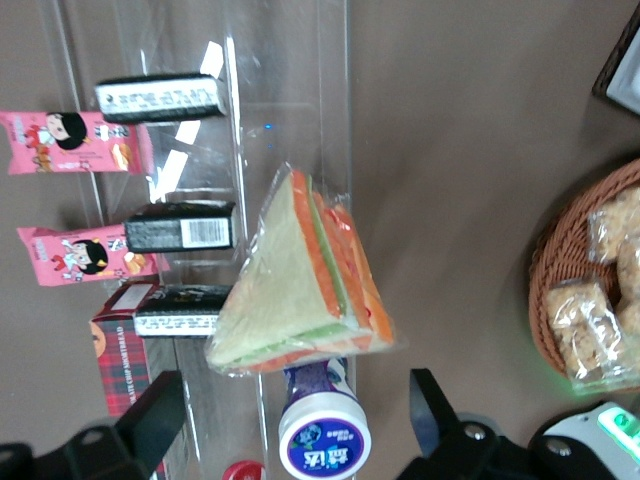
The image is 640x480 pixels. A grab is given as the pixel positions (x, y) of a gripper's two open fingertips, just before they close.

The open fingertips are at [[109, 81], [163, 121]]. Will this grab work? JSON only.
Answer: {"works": false, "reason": "finger_hits_object"}

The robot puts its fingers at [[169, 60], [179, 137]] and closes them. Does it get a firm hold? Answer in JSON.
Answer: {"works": true}

